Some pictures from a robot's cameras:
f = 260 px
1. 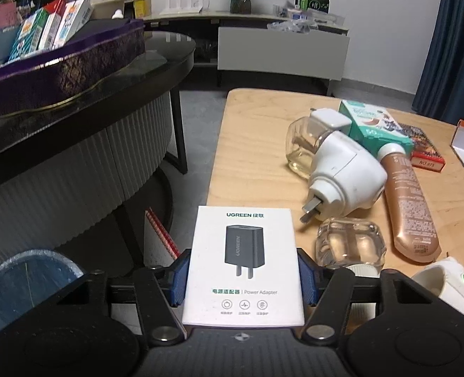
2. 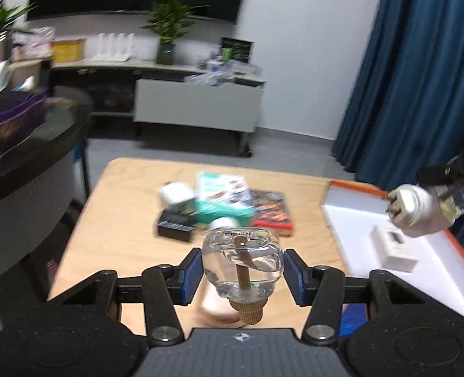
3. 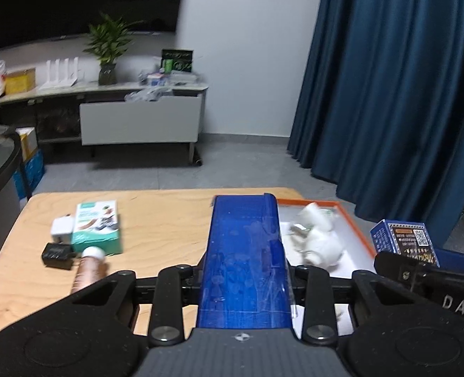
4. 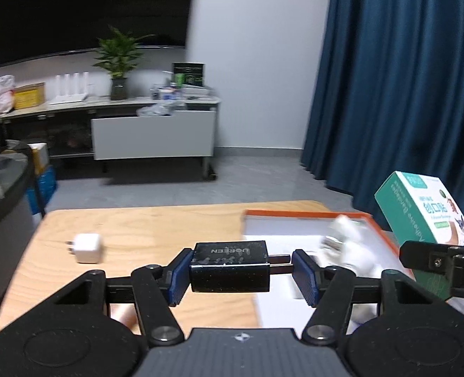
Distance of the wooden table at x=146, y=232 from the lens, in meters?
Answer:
0.417 meters
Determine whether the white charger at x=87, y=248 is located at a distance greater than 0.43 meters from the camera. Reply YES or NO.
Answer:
NO
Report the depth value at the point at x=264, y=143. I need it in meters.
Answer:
1.889 meters
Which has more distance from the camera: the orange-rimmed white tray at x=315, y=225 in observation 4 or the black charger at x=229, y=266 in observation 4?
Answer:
The orange-rimmed white tray
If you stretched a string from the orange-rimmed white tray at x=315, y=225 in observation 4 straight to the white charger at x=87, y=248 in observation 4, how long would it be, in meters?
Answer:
0.364 meters
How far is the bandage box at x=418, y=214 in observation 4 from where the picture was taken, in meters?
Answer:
0.139 meters
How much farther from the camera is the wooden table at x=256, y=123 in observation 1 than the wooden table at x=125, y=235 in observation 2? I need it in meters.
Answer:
0.048 meters
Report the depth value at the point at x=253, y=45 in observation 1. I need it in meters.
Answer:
1.043 meters
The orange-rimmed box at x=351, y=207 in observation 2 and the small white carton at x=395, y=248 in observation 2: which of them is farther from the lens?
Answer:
The orange-rimmed box
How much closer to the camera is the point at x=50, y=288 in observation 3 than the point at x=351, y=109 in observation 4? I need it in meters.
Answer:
1.072 meters
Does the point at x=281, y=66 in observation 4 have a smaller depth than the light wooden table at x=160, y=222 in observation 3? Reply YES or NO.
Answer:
NO
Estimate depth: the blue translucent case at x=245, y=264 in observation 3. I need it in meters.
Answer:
0.095 meters
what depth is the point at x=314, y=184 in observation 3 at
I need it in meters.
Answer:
1.528 meters
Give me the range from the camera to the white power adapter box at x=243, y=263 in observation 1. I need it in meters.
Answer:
0.123 meters
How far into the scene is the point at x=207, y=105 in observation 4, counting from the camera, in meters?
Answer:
1.315 meters
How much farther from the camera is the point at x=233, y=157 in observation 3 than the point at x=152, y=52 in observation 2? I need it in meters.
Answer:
0.286 meters
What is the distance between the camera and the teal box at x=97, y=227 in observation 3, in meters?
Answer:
0.340 meters
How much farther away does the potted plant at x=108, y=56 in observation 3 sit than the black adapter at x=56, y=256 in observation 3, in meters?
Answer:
0.875 meters
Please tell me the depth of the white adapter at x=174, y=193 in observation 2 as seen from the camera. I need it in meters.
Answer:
0.348 meters
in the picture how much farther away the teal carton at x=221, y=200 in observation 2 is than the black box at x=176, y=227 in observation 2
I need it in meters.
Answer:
0.045 meters
